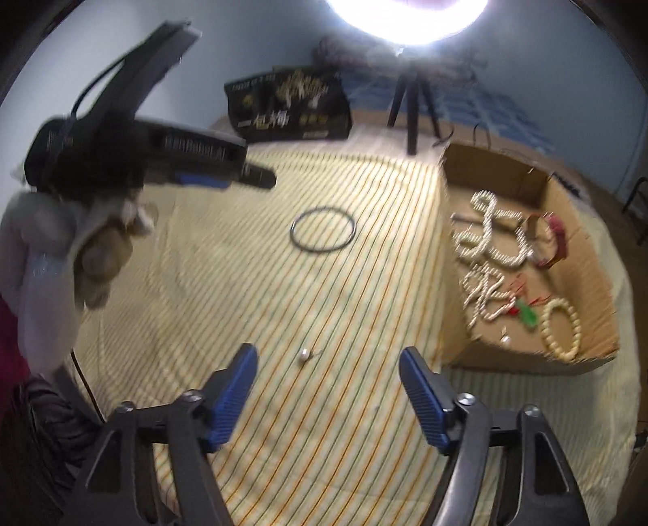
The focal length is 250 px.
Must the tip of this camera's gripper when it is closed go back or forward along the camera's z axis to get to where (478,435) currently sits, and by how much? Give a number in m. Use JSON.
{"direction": "back", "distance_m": 0.079}

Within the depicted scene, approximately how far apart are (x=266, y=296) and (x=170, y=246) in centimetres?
17.9

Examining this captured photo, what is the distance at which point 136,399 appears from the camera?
177 mm

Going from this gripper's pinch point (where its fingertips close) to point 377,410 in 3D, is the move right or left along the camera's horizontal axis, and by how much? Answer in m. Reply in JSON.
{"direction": "right", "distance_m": 0.036}

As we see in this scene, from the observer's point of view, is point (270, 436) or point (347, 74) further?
point (347, 74)

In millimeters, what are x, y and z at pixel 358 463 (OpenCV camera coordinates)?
(23, 127, 139)

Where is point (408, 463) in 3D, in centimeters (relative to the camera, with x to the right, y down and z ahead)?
(5.8, 12.7, 13.4)

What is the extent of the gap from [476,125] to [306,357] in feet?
2.273

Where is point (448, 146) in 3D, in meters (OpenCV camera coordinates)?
(0.150, -0.166, 0.246)

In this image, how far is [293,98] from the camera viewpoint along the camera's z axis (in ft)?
1.181

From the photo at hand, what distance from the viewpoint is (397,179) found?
0.305 meters

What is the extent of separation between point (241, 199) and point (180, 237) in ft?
0.336

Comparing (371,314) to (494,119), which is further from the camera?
(494,119)

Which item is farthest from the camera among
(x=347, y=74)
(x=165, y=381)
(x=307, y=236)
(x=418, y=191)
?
(x=347, y=74)

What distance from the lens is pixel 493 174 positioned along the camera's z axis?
0.256 metres

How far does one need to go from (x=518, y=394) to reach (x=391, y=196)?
258 millimetres

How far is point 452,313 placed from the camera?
15.0cm

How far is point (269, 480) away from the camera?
0.449 ft

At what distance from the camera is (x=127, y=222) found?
109 mm

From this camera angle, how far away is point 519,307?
0.567 ft

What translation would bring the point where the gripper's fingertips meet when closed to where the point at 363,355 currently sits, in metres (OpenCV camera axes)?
(0.028, 0.021, 0.057)

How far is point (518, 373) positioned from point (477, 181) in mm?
248

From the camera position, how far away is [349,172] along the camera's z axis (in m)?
0.325

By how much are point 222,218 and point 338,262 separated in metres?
0.176

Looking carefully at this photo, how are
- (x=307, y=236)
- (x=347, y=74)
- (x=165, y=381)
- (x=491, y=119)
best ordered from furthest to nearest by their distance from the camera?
(x=347, y=74), (x=491, y=119), (x=307, y=236), (x=165, y=381)

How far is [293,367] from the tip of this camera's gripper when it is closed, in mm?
70

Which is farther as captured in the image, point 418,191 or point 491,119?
point 491,119
